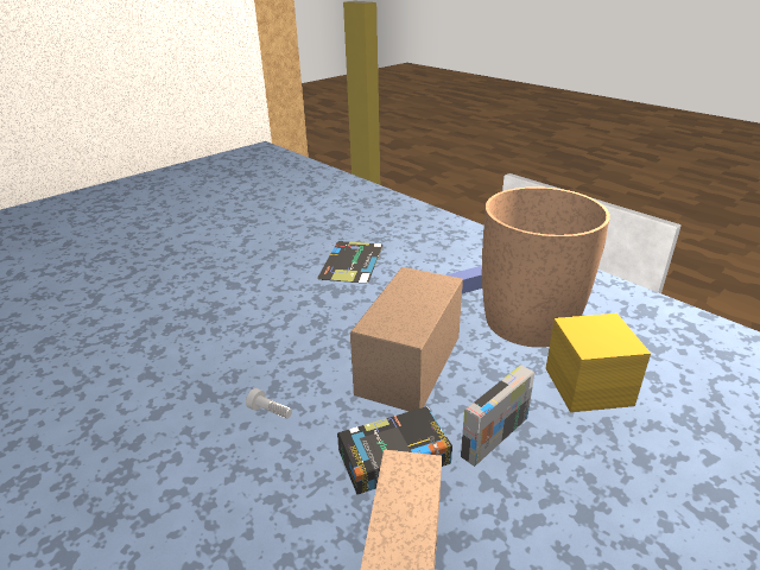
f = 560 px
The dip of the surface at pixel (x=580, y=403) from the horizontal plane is 90°.
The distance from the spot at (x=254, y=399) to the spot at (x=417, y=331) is 0.13m.
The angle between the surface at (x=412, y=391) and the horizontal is 90°.
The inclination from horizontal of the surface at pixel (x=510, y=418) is 90°.
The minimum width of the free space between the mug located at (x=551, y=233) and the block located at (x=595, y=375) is 0.02m.
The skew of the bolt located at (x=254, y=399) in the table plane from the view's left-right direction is 30°.
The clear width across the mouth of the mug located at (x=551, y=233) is 0.09m.
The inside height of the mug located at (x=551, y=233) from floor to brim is 0.10m.
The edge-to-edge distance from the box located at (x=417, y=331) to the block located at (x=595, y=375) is 0.08m.
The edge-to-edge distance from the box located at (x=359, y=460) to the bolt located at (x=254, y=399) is 0.05m.
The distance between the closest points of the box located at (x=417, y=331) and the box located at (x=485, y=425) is 0.05m.
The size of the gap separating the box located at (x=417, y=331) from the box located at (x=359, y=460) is 0.01m.
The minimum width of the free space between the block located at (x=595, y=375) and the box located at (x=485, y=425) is 0.03m.
